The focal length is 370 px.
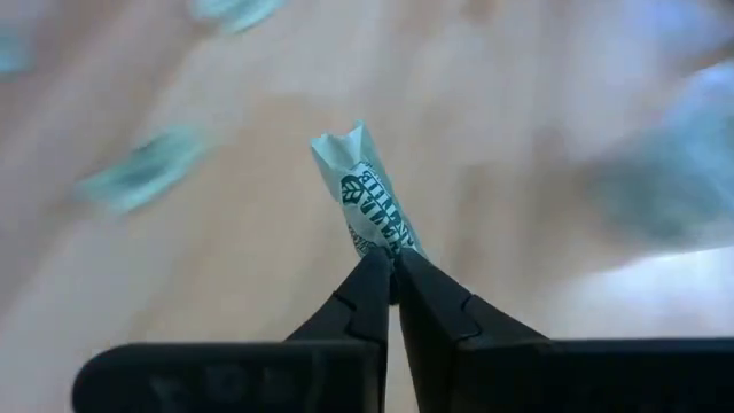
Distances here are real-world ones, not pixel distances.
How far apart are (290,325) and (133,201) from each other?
3.57 inches

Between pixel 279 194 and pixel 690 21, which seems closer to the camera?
pixel 279 194

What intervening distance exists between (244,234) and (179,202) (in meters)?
0.034

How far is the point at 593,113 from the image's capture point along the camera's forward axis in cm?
30.1

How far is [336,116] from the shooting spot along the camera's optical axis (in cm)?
22.3

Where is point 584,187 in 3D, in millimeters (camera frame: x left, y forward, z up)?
(-157, 264, 12)

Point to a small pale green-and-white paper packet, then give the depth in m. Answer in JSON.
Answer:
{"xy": [369, 207], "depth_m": 0.107}

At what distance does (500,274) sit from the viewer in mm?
217

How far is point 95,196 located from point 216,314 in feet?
0.249

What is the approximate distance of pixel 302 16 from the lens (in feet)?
0.800

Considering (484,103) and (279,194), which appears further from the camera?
(484,103)

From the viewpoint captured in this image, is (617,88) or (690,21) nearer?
(617,88)

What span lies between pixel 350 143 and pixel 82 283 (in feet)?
0.432

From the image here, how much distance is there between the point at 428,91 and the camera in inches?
9.99

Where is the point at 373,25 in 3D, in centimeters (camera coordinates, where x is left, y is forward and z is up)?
(-0.6, 26.1, 12.6)

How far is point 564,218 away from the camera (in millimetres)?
249

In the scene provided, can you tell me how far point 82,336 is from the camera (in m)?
0.147

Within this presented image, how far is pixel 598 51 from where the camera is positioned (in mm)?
337
